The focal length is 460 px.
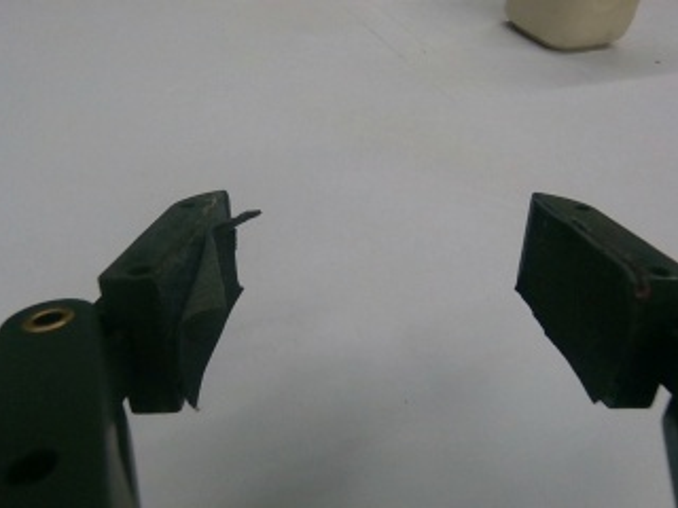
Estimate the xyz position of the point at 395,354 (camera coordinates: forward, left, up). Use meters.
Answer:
(0.154, -0.019, -0.034)

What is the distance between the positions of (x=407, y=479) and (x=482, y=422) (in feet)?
0.098

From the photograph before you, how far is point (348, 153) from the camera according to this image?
0.236 m

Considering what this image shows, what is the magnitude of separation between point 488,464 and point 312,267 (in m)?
0.091

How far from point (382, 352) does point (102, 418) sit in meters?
0.109

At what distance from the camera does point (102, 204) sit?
0.646 feet

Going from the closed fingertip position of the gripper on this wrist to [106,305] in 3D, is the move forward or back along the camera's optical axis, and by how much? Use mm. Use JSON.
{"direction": "back", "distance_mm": 33}

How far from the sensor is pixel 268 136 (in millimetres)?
243

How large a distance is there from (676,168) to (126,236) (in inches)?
11.15

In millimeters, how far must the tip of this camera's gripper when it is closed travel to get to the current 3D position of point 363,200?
105

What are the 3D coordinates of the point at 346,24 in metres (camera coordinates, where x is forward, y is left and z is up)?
(0.365, -0.006, 0.183)

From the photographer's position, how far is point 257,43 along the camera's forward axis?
327 mm

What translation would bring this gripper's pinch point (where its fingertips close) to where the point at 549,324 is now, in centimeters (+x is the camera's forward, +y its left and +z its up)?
(-0.8, -3.7, -2.0)

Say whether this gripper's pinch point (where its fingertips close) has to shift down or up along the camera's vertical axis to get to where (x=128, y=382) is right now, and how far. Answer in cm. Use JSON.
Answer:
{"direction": "down", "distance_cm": 2.6}

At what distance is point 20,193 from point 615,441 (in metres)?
0.244

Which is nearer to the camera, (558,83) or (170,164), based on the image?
(170,164)

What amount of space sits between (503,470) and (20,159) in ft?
0.778

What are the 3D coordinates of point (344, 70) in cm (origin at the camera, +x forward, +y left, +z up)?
(30.6, -0.4, 12.2)

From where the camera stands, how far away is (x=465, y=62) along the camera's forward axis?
32.8cm

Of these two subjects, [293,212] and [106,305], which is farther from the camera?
[293,212]

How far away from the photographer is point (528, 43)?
14.29 inches

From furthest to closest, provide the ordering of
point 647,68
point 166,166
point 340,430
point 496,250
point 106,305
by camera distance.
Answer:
point 647,68 → point 166,166 → point 496,250 → point 340,430 → point 106,305

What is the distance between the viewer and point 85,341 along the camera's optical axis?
0.067 meters

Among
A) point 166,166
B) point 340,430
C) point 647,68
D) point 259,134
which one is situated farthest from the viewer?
point 647,68

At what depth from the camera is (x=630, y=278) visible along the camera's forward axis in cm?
7.5

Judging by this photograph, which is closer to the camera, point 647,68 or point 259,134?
point 259,134

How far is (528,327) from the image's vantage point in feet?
0.539
